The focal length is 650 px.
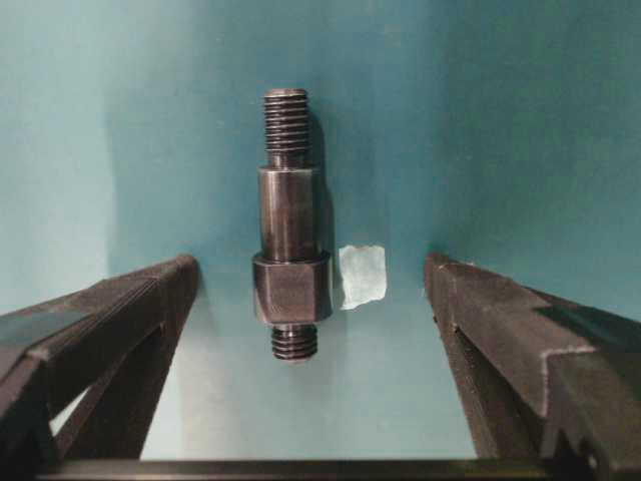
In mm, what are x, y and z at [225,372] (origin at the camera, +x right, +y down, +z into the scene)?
(-24, 32, 173)

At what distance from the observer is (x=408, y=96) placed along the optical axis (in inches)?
6.06

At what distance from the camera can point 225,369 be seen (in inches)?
6.80

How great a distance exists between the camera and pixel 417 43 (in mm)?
151

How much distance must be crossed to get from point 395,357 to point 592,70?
8.5cm

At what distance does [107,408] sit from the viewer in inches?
4.94

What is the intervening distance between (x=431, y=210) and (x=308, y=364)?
51 millimetres

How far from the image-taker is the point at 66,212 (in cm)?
16.1

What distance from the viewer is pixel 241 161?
15.8 centimetres

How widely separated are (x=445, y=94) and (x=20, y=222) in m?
0.108

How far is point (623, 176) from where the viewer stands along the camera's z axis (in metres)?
0.160

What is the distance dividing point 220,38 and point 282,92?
2.0cm

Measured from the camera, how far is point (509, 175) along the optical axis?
0.523 feet

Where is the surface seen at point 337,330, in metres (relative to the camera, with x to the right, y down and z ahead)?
(0.005, 0.021, 0.170)

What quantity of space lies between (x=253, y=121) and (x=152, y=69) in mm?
26

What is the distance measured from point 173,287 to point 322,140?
5.0cm

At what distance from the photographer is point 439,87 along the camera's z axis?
0.503 ft

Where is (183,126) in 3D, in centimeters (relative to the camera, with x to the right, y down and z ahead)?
(-3.2, -2.9, 15.5)
